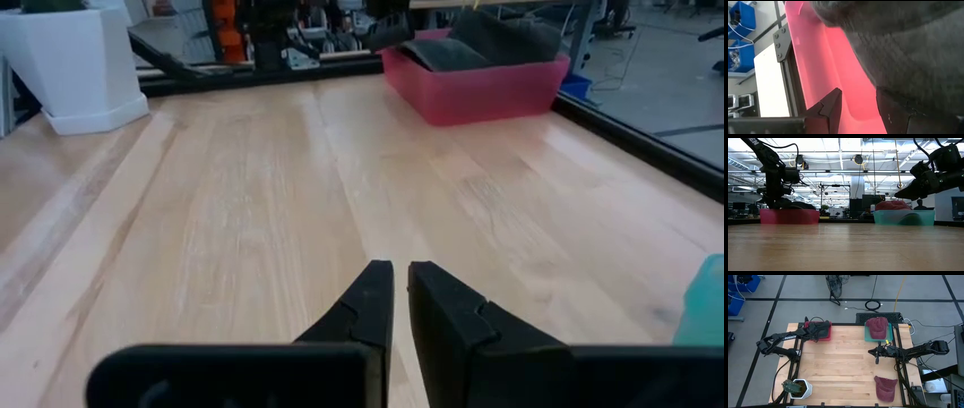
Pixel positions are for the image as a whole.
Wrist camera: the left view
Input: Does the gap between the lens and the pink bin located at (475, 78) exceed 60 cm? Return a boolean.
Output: false
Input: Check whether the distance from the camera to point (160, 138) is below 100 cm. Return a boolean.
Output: true
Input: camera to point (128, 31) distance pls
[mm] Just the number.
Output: 503
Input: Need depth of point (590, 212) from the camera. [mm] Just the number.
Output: 309
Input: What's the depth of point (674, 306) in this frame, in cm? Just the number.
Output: 22.8
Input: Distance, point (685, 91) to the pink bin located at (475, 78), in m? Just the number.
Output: 3.485
